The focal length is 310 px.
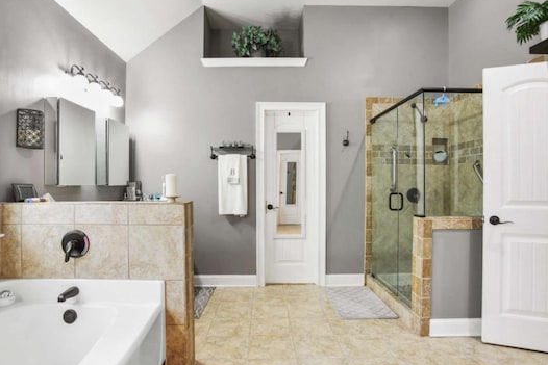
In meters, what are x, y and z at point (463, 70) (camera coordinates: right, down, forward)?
(1.93, -1.15, 3.21)

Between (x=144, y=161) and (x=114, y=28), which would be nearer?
(x=114, y=28)

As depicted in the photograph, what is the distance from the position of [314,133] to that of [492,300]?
7.02ft

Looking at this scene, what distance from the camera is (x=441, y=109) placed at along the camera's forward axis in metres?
2.54

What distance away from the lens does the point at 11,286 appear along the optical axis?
167 centimetres

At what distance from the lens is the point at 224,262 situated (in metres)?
3.39

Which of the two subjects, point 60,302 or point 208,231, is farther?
point 208,231

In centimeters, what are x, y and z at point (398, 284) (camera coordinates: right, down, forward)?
(112, 92, 283)

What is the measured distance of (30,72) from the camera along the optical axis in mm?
1994

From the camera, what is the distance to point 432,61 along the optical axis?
3456 mm

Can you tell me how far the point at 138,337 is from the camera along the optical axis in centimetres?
135

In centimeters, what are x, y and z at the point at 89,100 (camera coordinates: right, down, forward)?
(-160, -71, 263)

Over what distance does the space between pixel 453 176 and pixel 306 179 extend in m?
1.44

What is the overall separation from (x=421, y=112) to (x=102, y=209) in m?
2.42

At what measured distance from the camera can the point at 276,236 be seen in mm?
3514

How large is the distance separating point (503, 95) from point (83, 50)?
3.29 meters

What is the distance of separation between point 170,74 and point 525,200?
11.0ft

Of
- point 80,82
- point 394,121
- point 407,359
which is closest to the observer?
point 407,359

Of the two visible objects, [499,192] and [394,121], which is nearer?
[499,192]

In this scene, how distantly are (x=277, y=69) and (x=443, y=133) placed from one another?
1.79m

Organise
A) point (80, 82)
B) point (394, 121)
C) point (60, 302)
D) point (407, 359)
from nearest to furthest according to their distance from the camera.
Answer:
1. point (60, 302)
2. point (407, 359)
3. point (80, 82)
4. point (394, 121)

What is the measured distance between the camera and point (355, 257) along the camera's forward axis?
344 centimetres

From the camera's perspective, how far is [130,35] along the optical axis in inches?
121
